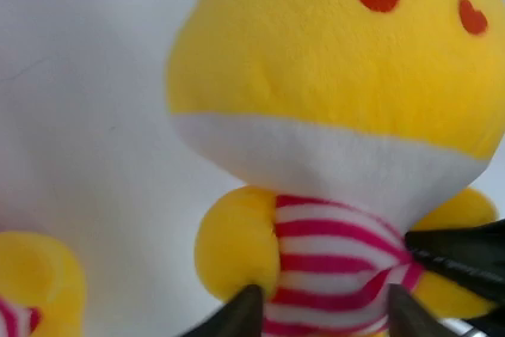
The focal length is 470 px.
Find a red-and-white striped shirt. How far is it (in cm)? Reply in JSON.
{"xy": [342, 257], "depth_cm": 14.6}
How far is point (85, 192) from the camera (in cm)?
30.9
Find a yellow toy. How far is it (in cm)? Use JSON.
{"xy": [344, 78], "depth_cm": 12.2}
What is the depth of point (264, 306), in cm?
14.9
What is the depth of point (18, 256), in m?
0.250
